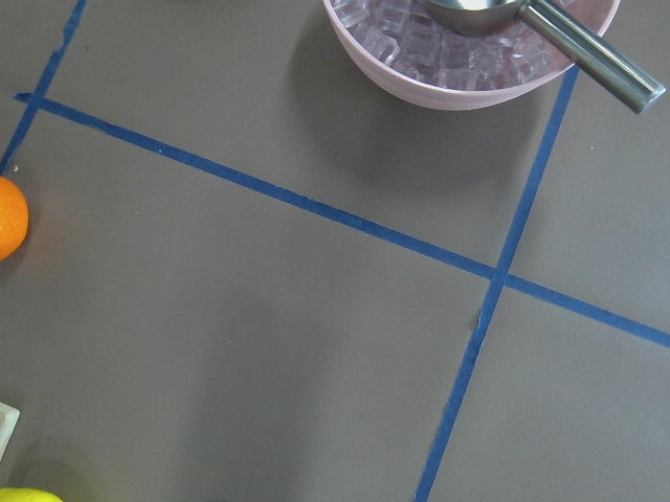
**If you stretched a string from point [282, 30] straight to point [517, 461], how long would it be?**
Approx. 38.9cm.

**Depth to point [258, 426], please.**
Approx. 36.8cm.

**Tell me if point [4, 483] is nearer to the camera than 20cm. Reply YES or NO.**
NO.

